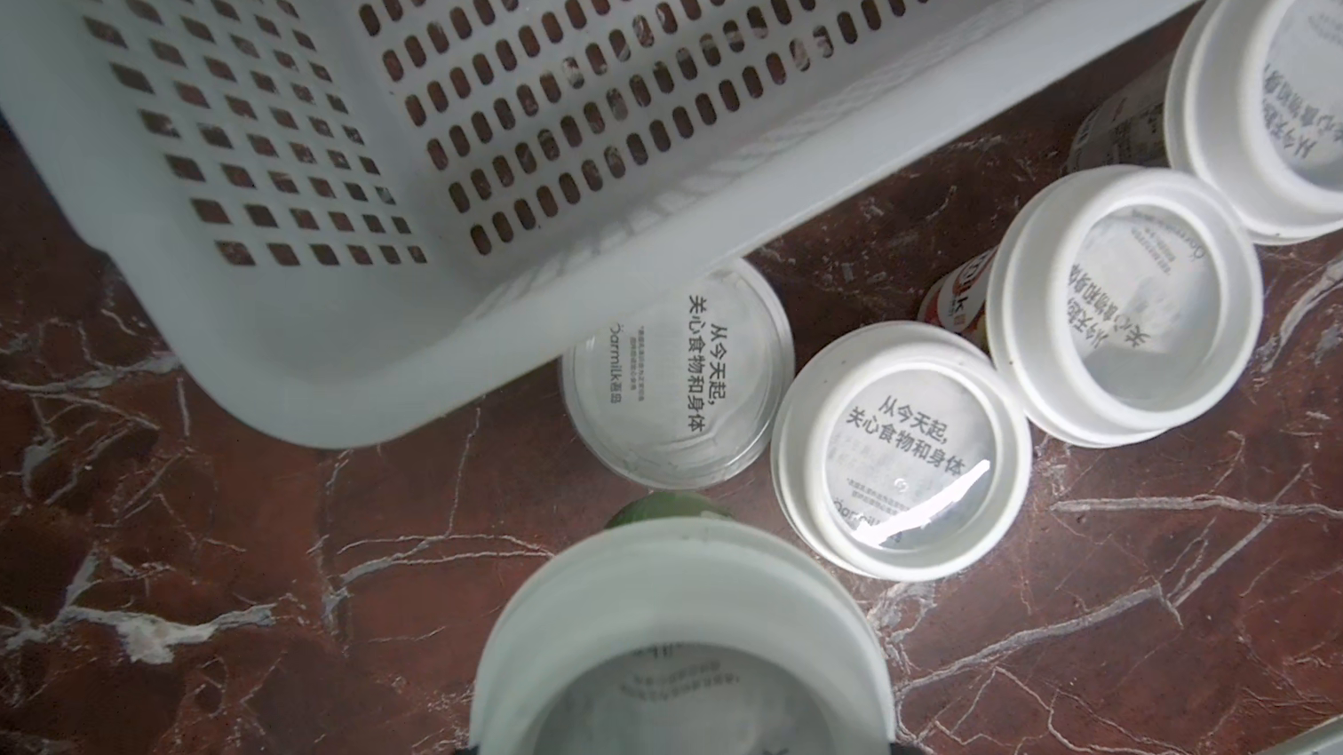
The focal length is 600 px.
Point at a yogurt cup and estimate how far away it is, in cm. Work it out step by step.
Pixel: (679, 377)
Endpoints: (585, 443), (792, 340)
Size in pixels = sqrt((792 - 585)^2 + (443 - 340)^2) = 231 px
True size: about 6.9 cm
Distance = focal length * true size / size in pixels = 600 * 6.9 / 231 = 17.9 cm
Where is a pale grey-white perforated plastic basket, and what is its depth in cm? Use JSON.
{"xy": [401, 133], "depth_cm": 21.7}
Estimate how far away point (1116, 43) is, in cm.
12.5
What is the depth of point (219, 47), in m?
0.163
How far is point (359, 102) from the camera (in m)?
0.210
